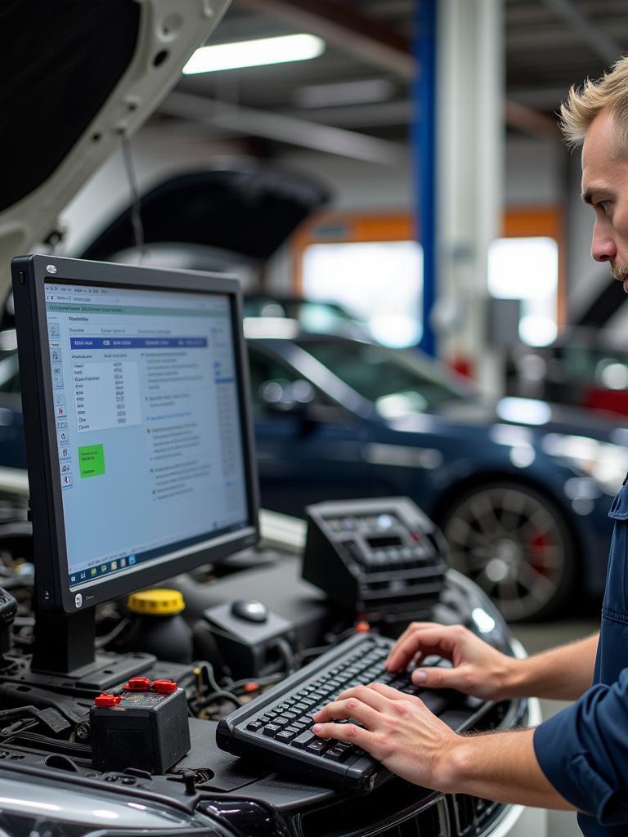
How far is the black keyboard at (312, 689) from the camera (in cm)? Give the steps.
Endpoints: (217, 744), (480, 701)
True size ≈ 32.6 cm
Size in pixels = √((480 - 217)² + (744 - 701)²) = 266 px
Focal length ≈ 1040 px
Distance = focal length · true size / size in pixels = 1040 · 32.6 / 266 = 127.5 cm
